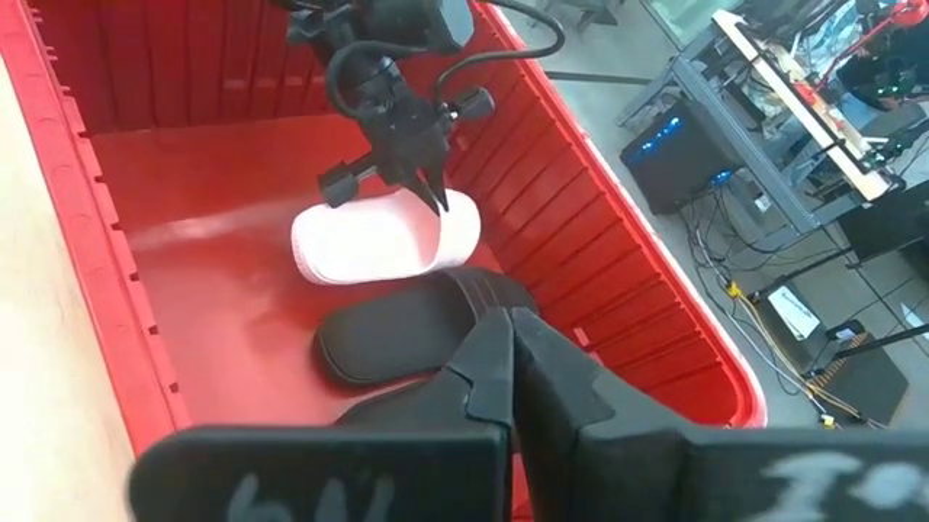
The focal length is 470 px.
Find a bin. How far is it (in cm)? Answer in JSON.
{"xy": [189, 131], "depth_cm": 51.4}
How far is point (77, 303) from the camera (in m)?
0.391
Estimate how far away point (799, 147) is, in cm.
266.1
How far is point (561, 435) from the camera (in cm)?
6.9
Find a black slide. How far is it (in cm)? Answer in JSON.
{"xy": [388, 340], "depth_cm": 47.2}
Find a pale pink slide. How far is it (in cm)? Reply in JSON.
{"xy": [375, 239], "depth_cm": 47.7}
